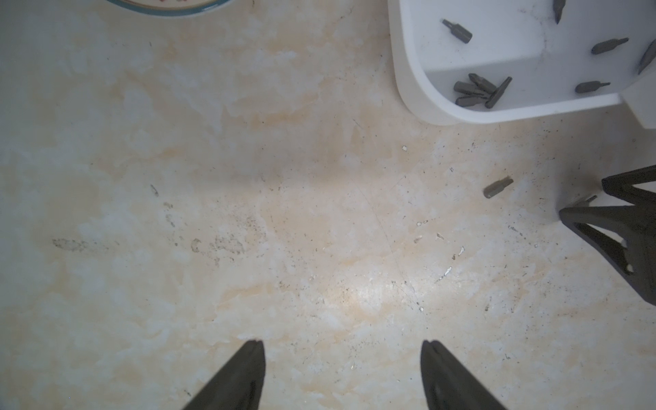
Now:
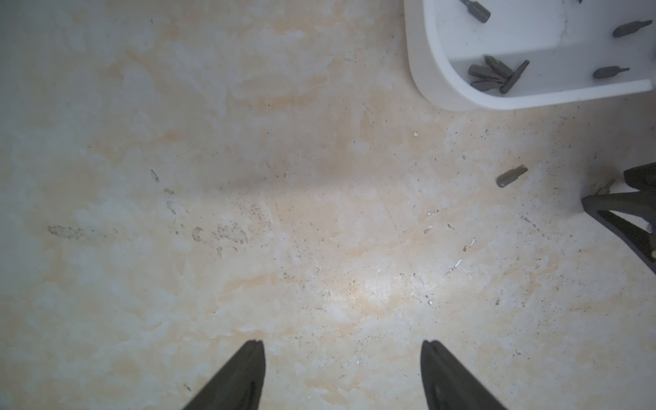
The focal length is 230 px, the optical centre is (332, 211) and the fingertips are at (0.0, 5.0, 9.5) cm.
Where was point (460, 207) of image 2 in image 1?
[449, 218]
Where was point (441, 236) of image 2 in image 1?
[431, 246]
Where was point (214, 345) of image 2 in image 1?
[212, 352]
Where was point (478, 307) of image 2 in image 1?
[467, 313]
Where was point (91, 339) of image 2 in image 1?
[95, 346]
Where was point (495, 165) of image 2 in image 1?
[481, 177]
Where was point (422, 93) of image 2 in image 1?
[409, 109]
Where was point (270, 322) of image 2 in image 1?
[266, 329]
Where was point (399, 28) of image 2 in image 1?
[387, 48]
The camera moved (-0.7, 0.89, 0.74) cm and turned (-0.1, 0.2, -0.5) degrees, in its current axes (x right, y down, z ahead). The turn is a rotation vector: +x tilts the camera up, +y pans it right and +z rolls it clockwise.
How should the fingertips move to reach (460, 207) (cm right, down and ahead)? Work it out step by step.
Match in image 1: (449, 218)
Lens distortion: small
With the camera's turn undone = (449, 218) rotated by (0.1, -0.2, 0.5) degrees = (448, 219)
Disparity in x = 448 - 460 = -12 px
Pixels from centre = 448 - 332 = 116 px
Depth = (focal length * move right - pixels from centre * move ahead) / disparity = (230 * (-0.7) - 116 * 0.74) / (-12) = (-161 - 85.84) / (-12) = -246.84 / (-12) = 20.6 cm
Right of the camera = (x - centre x) * depth / focal length = (460 - 332) * 20.6 / 230 = 11.5 cm
Down from the camera = (y - centre y) * depth / focal length = (207 - 211) * 20.6 / 230 = -0.4 cm
From the fingertips = (right, down, depth) - fingertips = (11.5, -0.4, 20.6) - (0.0, 5.0, 9.5) = (11.5, -5.4, 11.1) cm
Between the fingers? no
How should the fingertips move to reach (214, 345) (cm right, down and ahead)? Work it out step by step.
Match in image 1: (212, 352)
Lens distortion: small
With the camera's turn undone = (212, 352) rotated by (0.1, -0.2, 0.5) degrees = (210, 351)
Disparity in y = 351 - 345 = 6 px, too small to triangulate
Depth ≈ 21.6 cm
Right of the camera ≈ -11.2 cm
Down from the camera ≈ 11.8 cm
From the fingertips = (right, down, depth) - fingertips = (-11.2, 11.8, 21.6) - (0.0, 5.0, 9.5) = (-11.2, 6.8, 12.1) cm
Between the fingers? no
